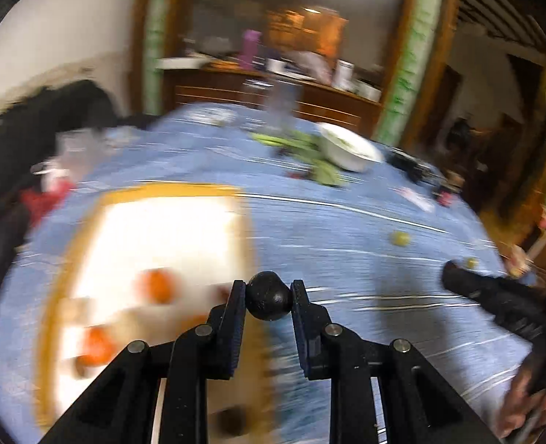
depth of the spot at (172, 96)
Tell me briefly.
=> In camera coordinates, the spot at (172, 96) has a depth of 1.061 meters.
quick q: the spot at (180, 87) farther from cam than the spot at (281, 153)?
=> Yes.
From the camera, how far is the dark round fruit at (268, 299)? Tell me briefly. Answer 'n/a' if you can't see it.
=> The dark round fruit at (268, 299) is at a depth of 0.112 meters.
